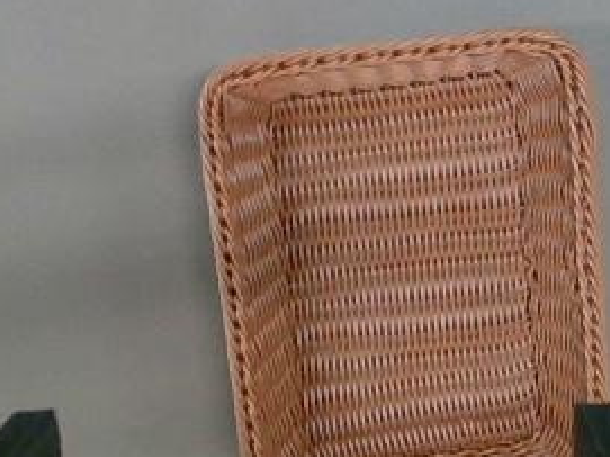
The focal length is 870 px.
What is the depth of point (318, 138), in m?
0.60
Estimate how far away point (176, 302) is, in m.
0.62
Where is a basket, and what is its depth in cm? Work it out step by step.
Location: (404, 185)
Edge pixels: (223, 313), (599, 275)
Size in the image = √((599 - 223)² + (313 - 275)²) = 378 px
Physical size ≈ 24.2 cm
Distance = focal length × physical size / size in the image = 870 × 24.2 / 378 = 55.7 cm
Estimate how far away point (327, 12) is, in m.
0.59
